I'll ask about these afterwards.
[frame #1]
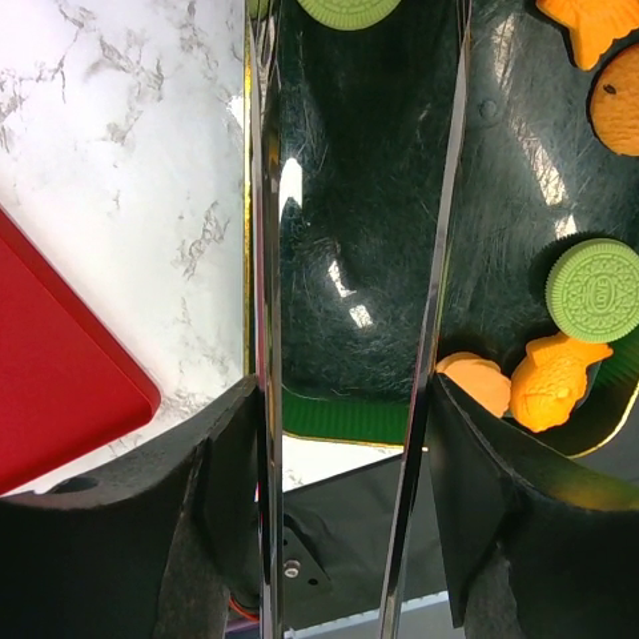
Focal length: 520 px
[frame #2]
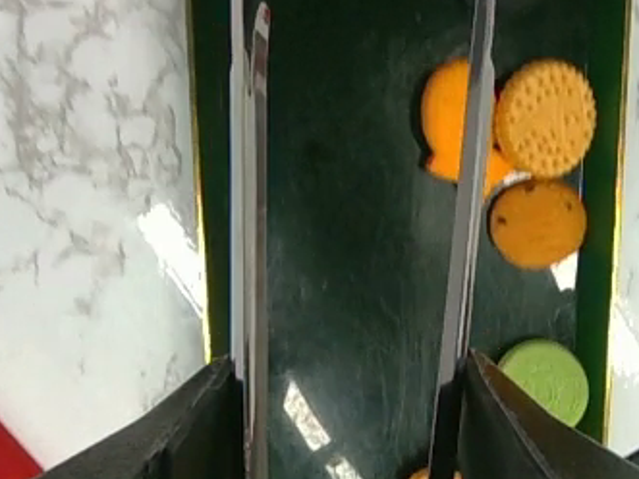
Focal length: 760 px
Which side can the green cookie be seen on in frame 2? right
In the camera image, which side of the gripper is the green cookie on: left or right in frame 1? right
